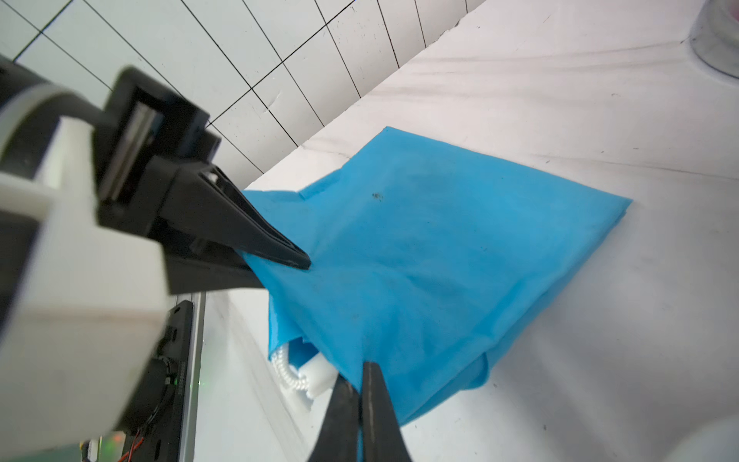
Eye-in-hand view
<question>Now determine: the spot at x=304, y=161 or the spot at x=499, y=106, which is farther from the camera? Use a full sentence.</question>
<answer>Of the spot at x=304, y=161 and the spot at x=499, y=106, the camera is farther from the spot at x=304, y=161.</answer>
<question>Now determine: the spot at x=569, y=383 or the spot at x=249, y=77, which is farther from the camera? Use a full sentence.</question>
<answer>Of the spot at x=569, y=383 and the spot at x=249, y=77, the camera is farther from the spot at x=249, y=77.</answer>
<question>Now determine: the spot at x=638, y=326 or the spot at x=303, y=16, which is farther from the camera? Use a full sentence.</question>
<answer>Of the spot at x=638, y=326 and the spot at x=303, y=16, the camera is farther from the spot at x=303, y=16.</answer>
